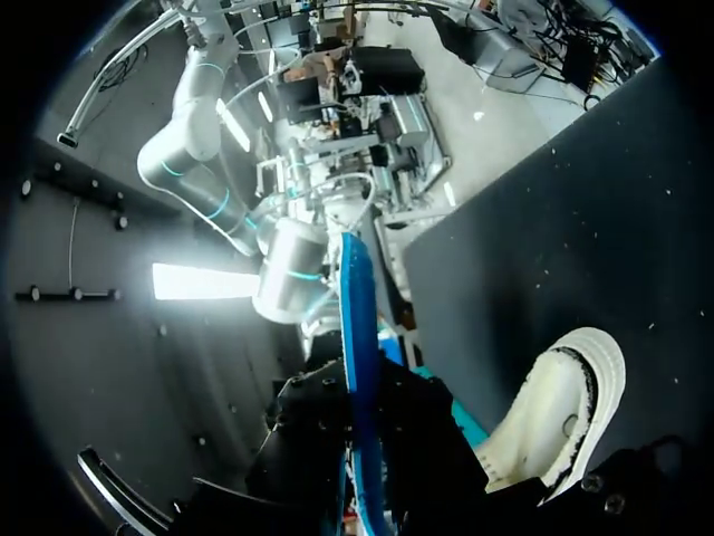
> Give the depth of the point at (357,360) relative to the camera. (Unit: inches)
Approximately 3.7 inches
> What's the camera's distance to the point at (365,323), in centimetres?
Approximately 9.9 centimetres
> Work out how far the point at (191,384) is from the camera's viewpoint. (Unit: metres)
Approximately 2.234 metres
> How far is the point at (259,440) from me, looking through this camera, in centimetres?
Approximately 341.4 centimetres
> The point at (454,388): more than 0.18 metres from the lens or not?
Yes
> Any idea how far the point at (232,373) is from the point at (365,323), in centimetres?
Approximately 453.5 centimetres
